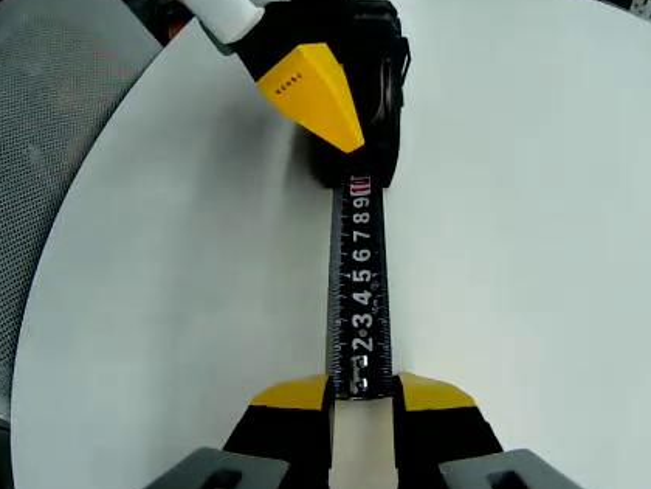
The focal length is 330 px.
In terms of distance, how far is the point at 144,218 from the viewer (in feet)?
0.622

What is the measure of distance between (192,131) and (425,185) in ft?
0.567

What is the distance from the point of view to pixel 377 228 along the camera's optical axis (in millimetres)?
145

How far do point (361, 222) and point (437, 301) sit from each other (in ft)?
0.164

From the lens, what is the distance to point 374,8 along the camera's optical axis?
0.416ft

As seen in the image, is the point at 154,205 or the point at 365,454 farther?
the point at 154,205

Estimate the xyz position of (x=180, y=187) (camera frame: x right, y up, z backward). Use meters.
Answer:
(-0.095, 0.036, -0.197)

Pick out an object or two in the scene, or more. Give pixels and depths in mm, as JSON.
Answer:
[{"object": "blade", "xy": [360, 297], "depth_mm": 134}, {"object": "case", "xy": [375, 90], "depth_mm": 134}]

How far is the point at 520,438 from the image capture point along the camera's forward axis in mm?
105

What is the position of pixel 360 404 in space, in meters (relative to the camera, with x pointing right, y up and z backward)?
(0.013, -0.065, -0.122)

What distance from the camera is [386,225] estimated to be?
0.164 m

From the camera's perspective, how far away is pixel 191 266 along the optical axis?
0.168m

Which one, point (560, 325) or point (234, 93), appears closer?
point (560, 325)

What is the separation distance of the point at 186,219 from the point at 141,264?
1.53 inches

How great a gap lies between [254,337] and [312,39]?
0.130 meters

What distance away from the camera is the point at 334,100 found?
119 mm

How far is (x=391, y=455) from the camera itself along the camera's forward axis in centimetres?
11.2

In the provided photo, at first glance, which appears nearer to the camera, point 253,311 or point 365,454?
point 365,454
